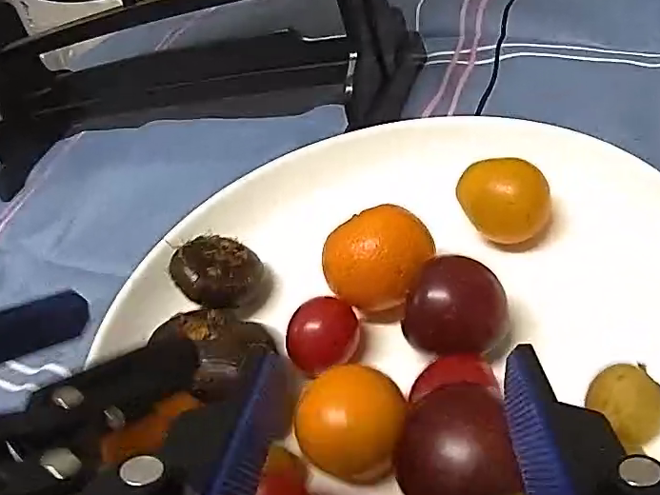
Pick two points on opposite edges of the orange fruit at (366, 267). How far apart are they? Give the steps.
True size ≈ 4.2 cm
Endpoints: (345, 300), (404, 209)
Size in pixels = sqrt((404 - 345)^2 + (300 - 209)^2) = 108 px
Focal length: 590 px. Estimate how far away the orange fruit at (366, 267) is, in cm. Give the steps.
Depth = focal length * true size / size in pixels = 590 * 4.2 / 108 = 22.9 cm
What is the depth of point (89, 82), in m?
0.428
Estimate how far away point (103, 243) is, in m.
0.340
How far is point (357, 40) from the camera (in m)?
0.328
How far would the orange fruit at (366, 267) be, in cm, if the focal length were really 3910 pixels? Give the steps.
Depth = focal length * true size / size in pixels = 3910 * 4.2 / 108 = 152.1 cm
